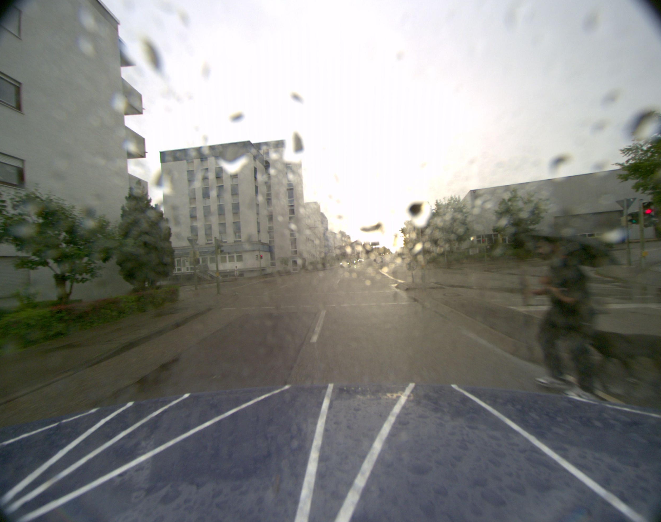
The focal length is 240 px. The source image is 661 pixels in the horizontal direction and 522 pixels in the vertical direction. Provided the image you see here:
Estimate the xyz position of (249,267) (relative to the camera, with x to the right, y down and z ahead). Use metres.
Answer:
(-11.90, 1.06, 35.18)

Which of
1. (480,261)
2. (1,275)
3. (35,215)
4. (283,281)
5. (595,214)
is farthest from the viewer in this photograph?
(595,214)

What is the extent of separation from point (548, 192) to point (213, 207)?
52396 millimetres

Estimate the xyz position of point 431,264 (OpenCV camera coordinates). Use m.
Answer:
(17.56, 0.53, 41.49)

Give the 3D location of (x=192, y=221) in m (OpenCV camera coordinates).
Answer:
(-20.78, -5.84, 36.27)

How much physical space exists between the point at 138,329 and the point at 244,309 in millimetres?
3246

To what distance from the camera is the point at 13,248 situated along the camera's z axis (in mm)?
6891

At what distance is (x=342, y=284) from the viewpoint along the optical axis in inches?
655

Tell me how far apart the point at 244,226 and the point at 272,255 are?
25.4ft

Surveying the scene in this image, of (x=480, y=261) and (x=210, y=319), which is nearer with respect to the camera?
(x=210, y=319)

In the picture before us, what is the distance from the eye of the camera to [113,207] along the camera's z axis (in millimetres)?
11841

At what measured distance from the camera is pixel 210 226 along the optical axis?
35.8 metres

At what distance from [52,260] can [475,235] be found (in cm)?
4840

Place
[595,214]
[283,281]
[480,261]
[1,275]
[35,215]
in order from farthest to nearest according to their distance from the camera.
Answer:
[595,214] → [480,261] → [283,281] → [1,275] → [35,215]

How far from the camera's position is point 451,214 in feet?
119

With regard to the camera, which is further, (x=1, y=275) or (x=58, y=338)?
(x=1, y=275)

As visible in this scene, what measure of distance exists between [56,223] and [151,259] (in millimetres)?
2945

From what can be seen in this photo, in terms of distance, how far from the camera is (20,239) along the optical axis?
6.33 metres

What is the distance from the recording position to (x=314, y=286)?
15.6 meters

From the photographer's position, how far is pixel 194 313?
808 cm

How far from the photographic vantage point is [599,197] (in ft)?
119

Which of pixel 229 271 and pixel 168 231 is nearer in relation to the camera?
pixel 168 231

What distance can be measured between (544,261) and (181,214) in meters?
42.1
